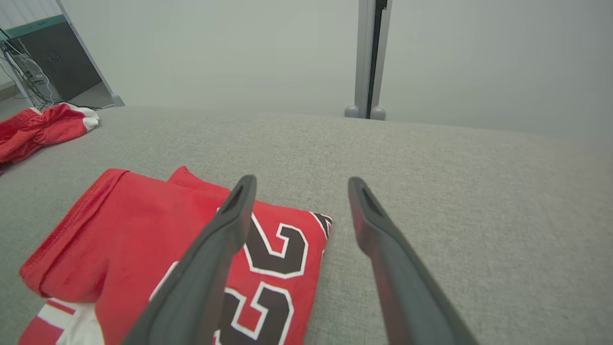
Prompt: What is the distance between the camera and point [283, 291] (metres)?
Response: 0.139 m.

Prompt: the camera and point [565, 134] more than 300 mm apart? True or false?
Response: True.

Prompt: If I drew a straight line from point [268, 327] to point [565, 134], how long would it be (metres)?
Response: 0.748 m.

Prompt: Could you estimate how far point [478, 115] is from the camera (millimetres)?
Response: 553 mm.

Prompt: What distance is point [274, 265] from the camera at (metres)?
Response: 0.149 m.

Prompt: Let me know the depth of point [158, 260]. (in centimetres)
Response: 14.5 cm.

